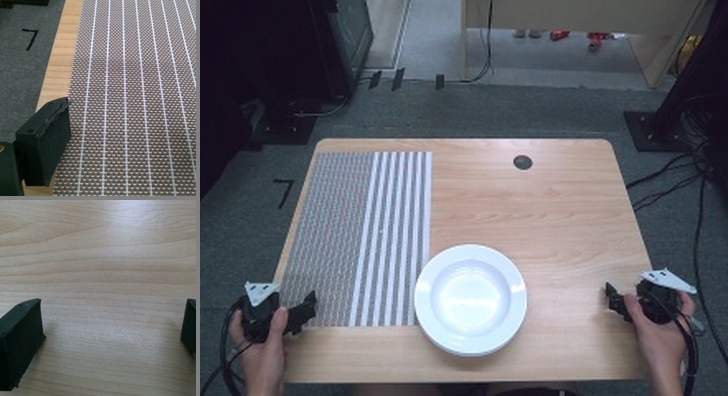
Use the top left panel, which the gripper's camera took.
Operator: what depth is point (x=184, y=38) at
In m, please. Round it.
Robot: Looks like 0.14 m.
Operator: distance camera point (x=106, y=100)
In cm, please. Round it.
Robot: 12 cm or so.
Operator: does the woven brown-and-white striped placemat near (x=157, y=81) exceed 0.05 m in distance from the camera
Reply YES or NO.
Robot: YES
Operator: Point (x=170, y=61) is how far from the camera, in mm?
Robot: Around 131 mm.
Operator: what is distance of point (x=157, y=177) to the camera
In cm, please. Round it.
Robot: It's about 9 cm away.
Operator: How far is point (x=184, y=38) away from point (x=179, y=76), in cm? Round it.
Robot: Looks like 4 cm.
